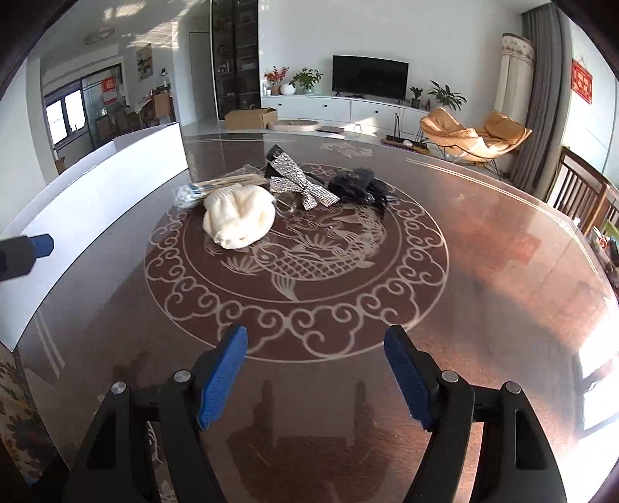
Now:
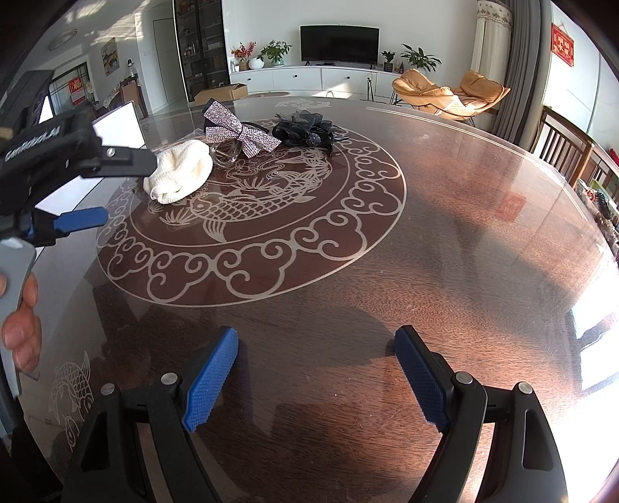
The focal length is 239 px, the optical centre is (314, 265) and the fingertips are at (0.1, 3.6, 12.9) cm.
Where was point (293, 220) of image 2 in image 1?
[358, 286]
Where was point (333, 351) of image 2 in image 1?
[394, 403]
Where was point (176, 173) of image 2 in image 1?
[243, 221]
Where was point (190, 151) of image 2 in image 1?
[256, 200]
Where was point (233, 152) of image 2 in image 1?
[292, 202]
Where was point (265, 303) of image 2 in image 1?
[340, 362]
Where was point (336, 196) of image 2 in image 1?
[392, 263]
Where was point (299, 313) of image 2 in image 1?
[367, 372]
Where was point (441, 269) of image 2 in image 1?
[475, 337]
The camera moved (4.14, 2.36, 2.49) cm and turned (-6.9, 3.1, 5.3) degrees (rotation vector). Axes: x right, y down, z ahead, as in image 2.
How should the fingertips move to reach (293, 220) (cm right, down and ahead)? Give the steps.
Same point in image 1: (358, 286)
Lens distortion: small
Corrected for the turn = (358, 286) rotated by (6.9, -3.1, -5.3) degrees = (345, 254)
Parallax in x = 345 − 293 = 52 px
Pixels from centre = 345 − 314 = 31 px
Depth = (focal length × move right − pixels from centre × move ahead) ÷ parallax = (239 × 4.14 − 31 × 2.49) ÷ 52 = (989.46 − 77.19) ÷ 52 = 912.27 ÷ 52 = 17.5 cm
Right of the camera = (x − centre x) × depth ÷ focal length = (293 − 314) × 17.5 ÷ 239 = -1.5 cm
Down from the camera = (y − centre y) × depth ÷ focal length = (220 − 265) × 17.5 ÷ 239 = -3.3 cm
Offset = (right, down, depth) − fingertips = (-1.5, -3.3, 17.5) − (0.1, 3.6, 12.9) = (-1.6, -6.9, 4.6) cm
Between the fingers? no
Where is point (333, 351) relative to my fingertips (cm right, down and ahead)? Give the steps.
Same point in image 1: (394, 403)
Lens distortion: too large to triangulate
Estimated depth ≈ 11.4 cm
Right of the camera ≈ 1.0 cm
Down from the camera ≈ 4.3 cm
Offset = (right, down, depth) − fingertips = (1.0, 4.3, 11.4) − (0.1, 3.6, 12.9) = (0.9, 0.7, -1.5) cm
Between the fingers? yes
